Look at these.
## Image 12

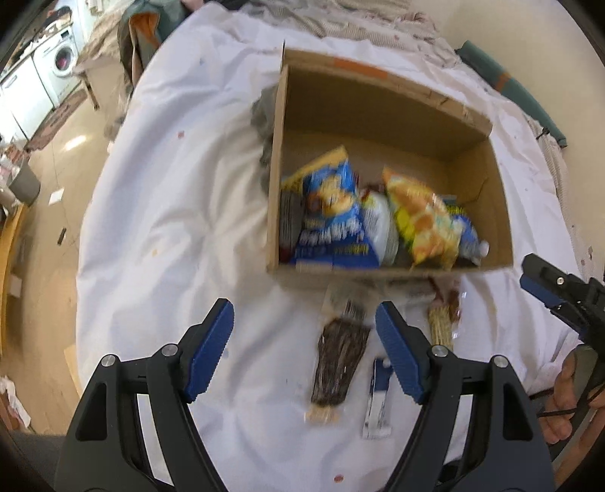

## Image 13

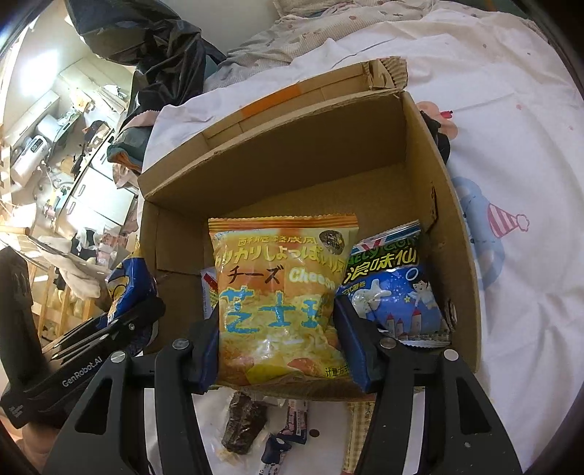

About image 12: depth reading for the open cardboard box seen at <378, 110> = 0.218 meters.
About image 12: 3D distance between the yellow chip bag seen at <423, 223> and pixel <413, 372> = 0.151 meters.
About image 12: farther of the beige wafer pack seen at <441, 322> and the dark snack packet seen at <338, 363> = The beige wafer pack.
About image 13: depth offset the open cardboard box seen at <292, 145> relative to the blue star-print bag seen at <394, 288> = 0.035 meters.
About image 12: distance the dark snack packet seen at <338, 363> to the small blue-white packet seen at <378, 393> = 0.054 meters.
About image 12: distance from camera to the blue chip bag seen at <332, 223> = 0.182 meters.
